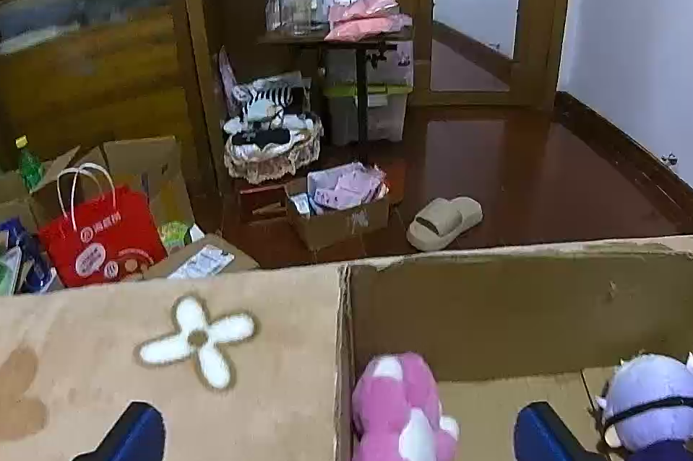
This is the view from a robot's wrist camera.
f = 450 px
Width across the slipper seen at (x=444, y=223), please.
11.2 cm
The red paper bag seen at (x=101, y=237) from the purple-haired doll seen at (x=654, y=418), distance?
88.5 cm
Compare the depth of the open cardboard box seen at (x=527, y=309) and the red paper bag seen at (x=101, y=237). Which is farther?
The red paper bag
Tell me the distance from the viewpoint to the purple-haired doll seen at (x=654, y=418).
20.8 cm
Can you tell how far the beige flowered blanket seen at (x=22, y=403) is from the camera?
28.6 cm
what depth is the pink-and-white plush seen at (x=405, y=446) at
20.6 cm
